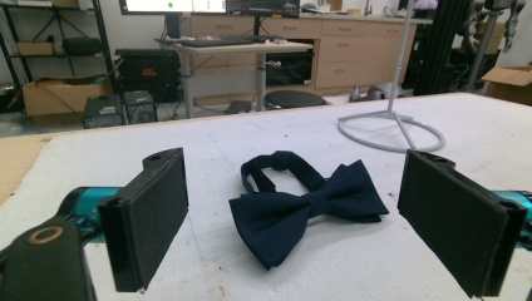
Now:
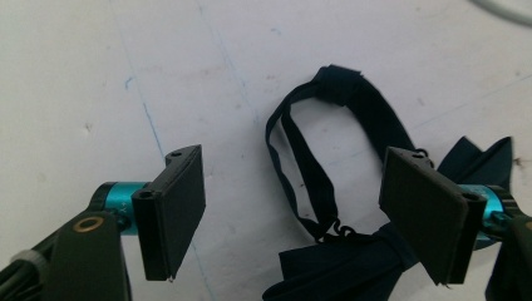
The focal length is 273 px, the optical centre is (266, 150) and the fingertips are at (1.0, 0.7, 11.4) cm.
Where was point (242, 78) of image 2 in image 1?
[232, 162]
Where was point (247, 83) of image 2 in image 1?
[234, 163]
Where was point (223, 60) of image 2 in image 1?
[222, 156]
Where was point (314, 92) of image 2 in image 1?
[269, 160]
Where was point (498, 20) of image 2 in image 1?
[373, 149]
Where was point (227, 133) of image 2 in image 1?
[220, 180]
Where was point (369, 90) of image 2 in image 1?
[298, 158]
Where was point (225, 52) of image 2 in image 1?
[223, 153]
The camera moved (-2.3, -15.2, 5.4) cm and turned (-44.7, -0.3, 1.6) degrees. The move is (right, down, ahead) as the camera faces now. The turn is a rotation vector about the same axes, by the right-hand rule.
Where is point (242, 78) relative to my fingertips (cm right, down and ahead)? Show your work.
Match in image 1: (232, 162)
Lens distortion: small
Corrected for the turn = (232, 162) rotated by (44.7, 0.3, -1.6) degrees = (219, -96)
Disparity in y = -96 - 78 = -174 px
Pixels from centre = -96 - 150 = -246 px
Depth = (focal length * move down - pixels from centre * move ahead) / disparity = (273 * (-15.2) - (-246) * 5.4) / (-174) = (-4149.6 - (-1328.4)) / (-174) = -2821.2 / (-174) = 16.2 cm
Right of the camera = (x - centre x) * depth / focal length = (242 - 266) * 16.2 / 273 = -1.4 cm
Down from the camera = (y - centre y) * depth / focal length = (78 - 150) * 16.2 / 273 = -4.3 cm
Offset = (right, down, depth) - fingertips = (-1.4, -4.3, 16.2) - (1.0, 0.7, 11.4) = (-2.4, -5.0, 4.8) cm
Between the fingers? no
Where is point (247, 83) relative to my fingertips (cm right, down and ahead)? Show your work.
Match in image 1: (234, 163)
Lens distortion: small
Corrected for the turn = (234, 163) rotated by (44.7, 0.3, -1.6) degrees = (222, -94)
Disparity in y = -94 - 83 = -177 px
Pixels from centre = -94 - 150 = -244 px
Depth = (focal length * move down - pixels from centre * move ahead) / disparity = (273 * (-15.2) - (-244) * 5.4) / (-177) = (-4149.6 - (-1317.6)) / (-177) = -2832 / (-177) = 16.0 cm
Right of the camera = (x - centre x) * depth / focal length = (247 - 266) * 16.0 / 273 = -1.1 cm
Down from the camera = (y - centre y) * depth / focal length = (83 - 150) * 16.0 / 273 = -3.9 cm
Offset = (right, down, depth) - fingertips = (-1.1, -3.9, 16.0) - (1.0, 0.7, 11.4) = (-2.1, -4.6, 4.6) cm
Between the fingers? no
